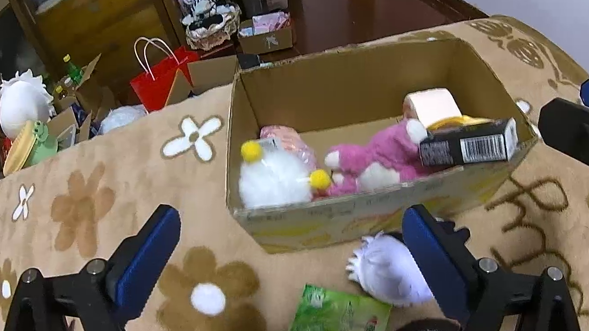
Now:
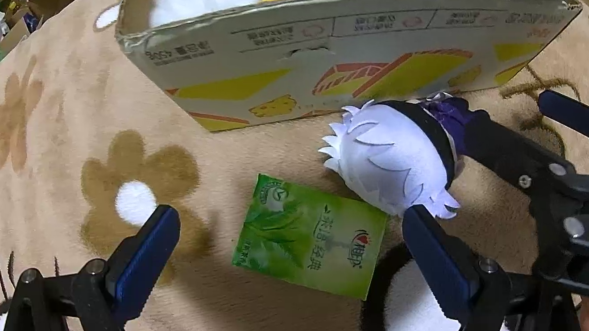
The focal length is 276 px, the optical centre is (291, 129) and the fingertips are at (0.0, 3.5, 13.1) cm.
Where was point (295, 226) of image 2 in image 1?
[329, 315]
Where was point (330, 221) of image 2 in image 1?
[352, 311]
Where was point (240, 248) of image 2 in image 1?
[293, 329]
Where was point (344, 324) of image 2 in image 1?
out of view
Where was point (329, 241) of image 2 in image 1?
[351, 324]
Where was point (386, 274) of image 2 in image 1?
out of view
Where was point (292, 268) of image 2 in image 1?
out of view
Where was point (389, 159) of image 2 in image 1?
[389, 272]
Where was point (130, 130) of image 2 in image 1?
[203, 247]
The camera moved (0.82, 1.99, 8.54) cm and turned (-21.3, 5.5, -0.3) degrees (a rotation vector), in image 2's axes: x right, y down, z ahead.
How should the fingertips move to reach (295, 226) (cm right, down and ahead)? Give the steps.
Match in image 1: (329, 315)
Lens distortion: too large to triangulate
Estimated depth: about 13.3 cm
Right of the camera: about 0.2 cm
Down from the camera: about 4.9 cm
Offset = (right, down, depth) - fingertips = (0.2, 4.9, 13.3) - (0.0, 3.5, 13.1) = (0.2, 1.4, 0.2) cm
Between the fingers? maybe
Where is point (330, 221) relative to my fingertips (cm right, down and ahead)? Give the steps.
Match in image 1: (352, 311)
Lens distortion: too large to triangulate
Estimated depth: about 13.3 cm
Right of the camera: about 2.0 cm
Down from the camera: about 4.6 cm
Offset = (right, down, depth) - fingertips = (2.0, 4.6, 13.3) - (0.0, 3.5, 13.1) = (2.0, 1.1, 0.2) cm
Between the fingers? maybe
